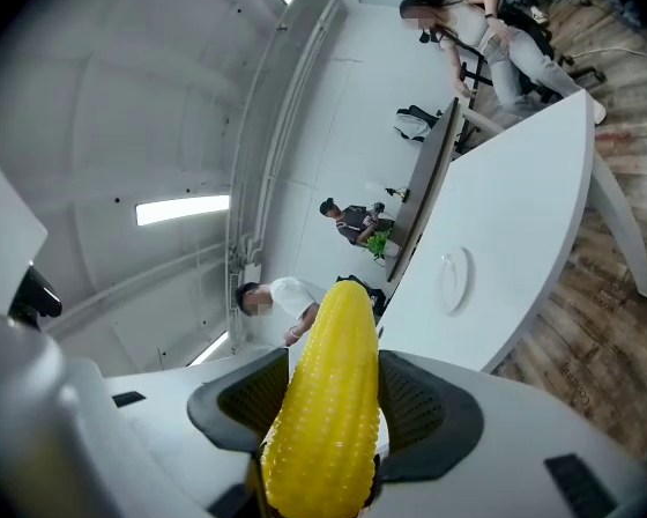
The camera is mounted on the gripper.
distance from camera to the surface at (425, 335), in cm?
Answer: 38 centimeters
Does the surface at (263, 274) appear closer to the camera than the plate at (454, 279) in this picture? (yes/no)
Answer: no
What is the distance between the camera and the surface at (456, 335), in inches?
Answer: 10 inches
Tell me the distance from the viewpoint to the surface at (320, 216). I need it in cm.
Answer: 334 centimeters
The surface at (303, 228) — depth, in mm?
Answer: 3534 millimeters
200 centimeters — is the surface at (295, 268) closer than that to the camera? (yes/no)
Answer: no
